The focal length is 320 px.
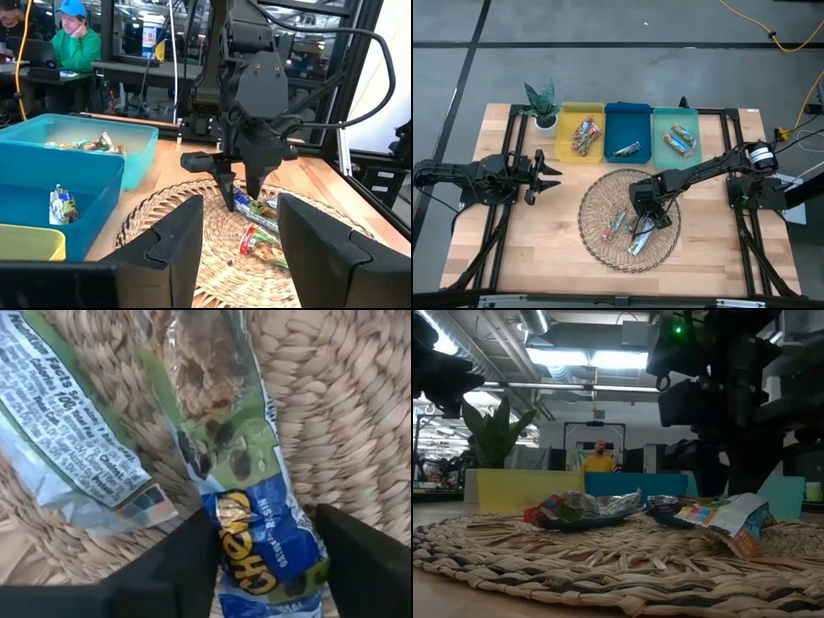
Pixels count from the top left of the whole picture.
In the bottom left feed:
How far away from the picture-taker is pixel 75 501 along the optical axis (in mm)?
94

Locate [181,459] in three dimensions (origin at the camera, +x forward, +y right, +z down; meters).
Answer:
(0.113, -0.008, -0.002)

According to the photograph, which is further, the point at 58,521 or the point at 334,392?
the point at 58,521

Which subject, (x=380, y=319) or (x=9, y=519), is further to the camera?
(x=9, y=519)

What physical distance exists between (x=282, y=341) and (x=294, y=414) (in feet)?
0.078

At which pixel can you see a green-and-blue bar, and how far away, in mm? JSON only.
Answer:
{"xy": [225, 422], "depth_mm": 88}

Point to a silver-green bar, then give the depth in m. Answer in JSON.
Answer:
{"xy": [35, 411], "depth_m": 0.092}

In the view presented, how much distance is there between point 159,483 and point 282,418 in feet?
0.158

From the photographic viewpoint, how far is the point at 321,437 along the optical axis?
0.103 metres

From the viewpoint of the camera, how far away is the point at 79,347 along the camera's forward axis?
11.6 centimetres

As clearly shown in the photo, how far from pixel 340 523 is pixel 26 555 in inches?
4.67

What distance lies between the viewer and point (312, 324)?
99mm

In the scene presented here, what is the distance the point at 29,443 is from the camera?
91mm

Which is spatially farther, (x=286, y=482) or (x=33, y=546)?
(x=33, y=546)

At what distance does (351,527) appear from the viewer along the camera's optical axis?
81mm

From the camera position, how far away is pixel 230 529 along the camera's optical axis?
0.086m

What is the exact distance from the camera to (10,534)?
0.130 meters

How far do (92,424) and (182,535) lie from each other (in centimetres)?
4.2

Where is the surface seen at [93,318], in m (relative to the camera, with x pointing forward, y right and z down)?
(0.114, -0.039, -0.051)
